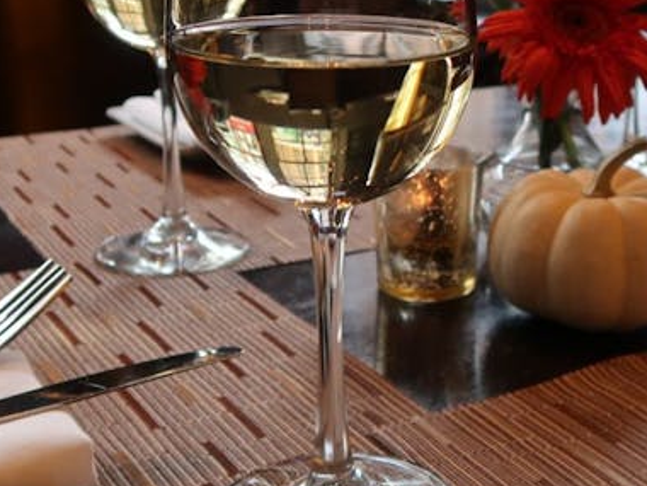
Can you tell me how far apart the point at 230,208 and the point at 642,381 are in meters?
0.43

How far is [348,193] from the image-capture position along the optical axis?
0.50 m

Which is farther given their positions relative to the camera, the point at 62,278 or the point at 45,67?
the point at 45,67

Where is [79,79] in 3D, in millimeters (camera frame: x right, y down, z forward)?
(-296, -203, 1564)

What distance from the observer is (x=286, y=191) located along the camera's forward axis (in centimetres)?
51

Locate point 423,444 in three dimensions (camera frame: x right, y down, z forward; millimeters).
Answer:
(50, 99, 610)

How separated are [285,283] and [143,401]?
0.19 m

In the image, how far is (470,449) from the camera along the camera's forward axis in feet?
1.97

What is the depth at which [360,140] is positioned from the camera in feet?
1.59

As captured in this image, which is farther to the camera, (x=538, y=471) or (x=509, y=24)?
(x=509, y=24)

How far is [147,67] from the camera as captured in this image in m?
1.67

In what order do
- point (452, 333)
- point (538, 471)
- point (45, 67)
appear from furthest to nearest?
1. point (45, 67)
2. point (452, 333)
3. point (538, 471)

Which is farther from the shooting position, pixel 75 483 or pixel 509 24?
pixel 509 24

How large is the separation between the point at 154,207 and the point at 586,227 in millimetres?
424

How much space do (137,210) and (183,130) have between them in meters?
0.16

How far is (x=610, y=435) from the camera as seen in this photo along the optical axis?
1.98 feet

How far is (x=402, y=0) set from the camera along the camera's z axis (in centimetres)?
48

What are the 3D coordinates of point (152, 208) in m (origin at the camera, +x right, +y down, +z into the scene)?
(-0.13, -0.03, 1.01)

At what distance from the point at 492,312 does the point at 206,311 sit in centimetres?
18

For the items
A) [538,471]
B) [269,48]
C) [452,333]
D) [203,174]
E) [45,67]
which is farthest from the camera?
[45,67]

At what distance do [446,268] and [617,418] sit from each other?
0.64ft

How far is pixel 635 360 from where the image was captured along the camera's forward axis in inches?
27.2

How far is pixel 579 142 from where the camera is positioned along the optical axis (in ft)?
3.52
